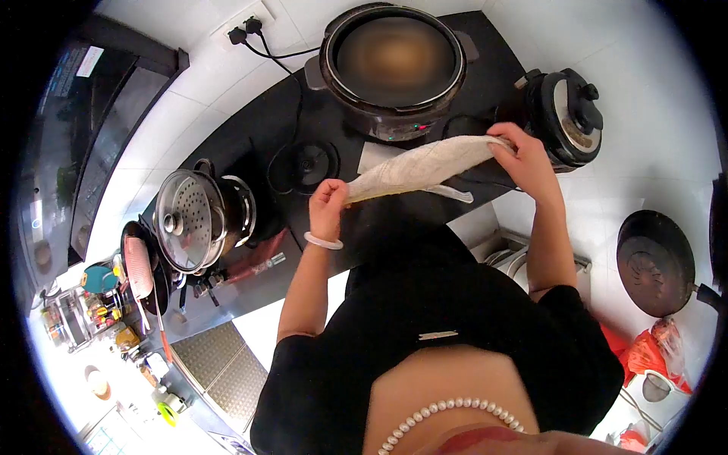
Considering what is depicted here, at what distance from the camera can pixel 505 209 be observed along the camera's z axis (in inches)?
47.29

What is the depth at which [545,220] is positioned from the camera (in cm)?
25.1

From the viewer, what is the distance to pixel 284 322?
1.177 ft

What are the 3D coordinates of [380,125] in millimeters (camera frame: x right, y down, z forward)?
(15, -187, 382)

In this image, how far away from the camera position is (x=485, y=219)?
1161 mm

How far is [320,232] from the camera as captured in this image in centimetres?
38.3

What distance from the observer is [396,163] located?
37.3 centimetres

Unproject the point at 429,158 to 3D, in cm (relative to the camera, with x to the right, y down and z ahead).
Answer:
(9.2, -11.7, 35.6)

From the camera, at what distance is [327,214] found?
1.230 ft

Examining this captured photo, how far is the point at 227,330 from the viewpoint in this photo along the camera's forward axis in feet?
4.119

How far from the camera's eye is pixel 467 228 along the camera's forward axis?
112.2 cm

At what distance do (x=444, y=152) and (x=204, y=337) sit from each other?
4.961 feet

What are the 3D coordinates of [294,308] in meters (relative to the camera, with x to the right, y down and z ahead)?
(-0.131, 0.129, 0.362)
